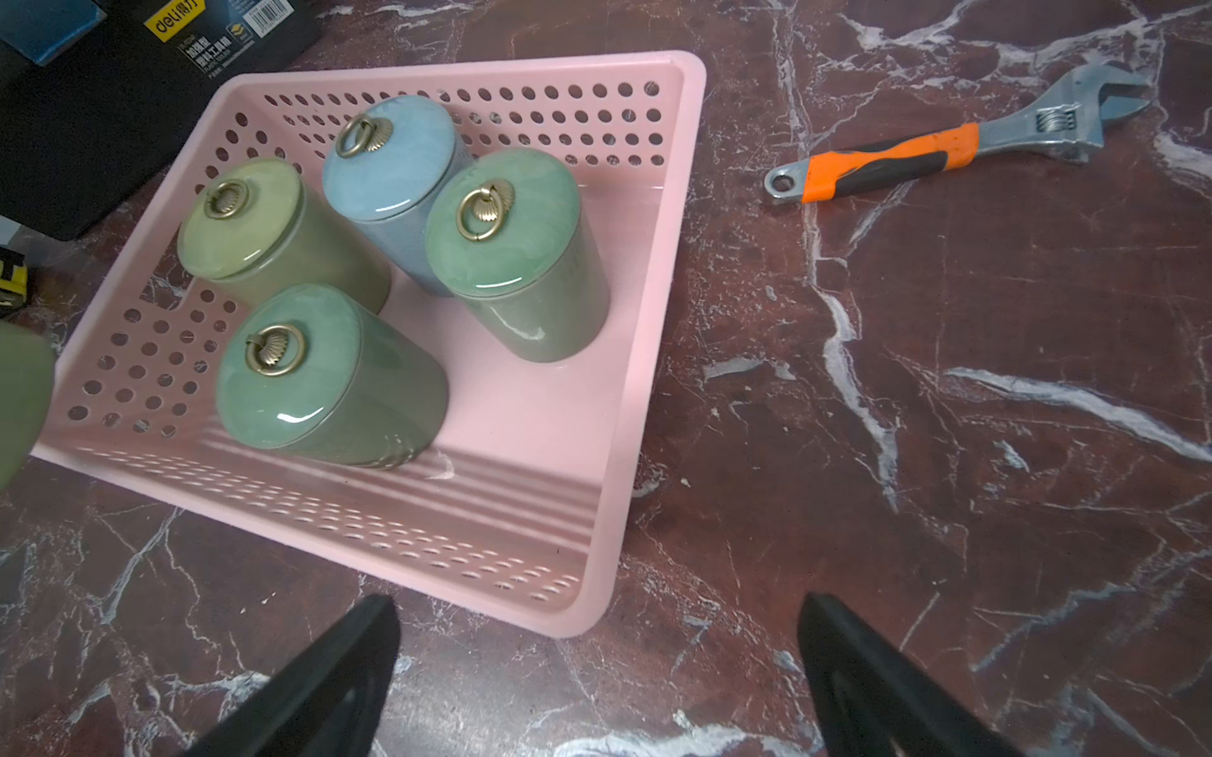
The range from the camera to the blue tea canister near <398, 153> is 222mm.
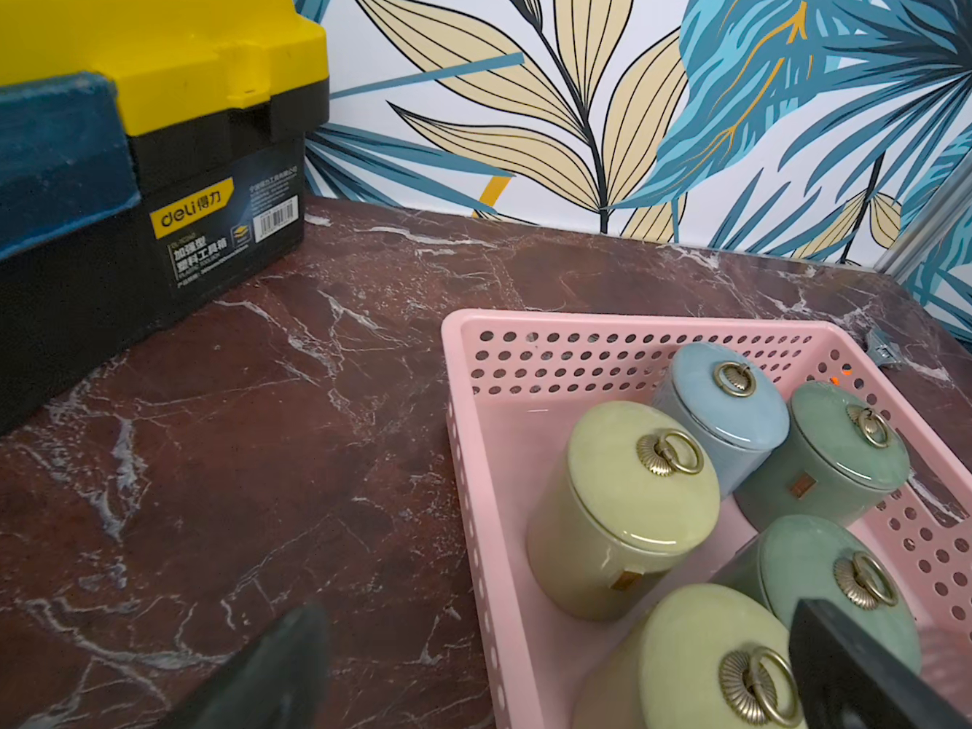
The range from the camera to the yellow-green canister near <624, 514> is 220mm.
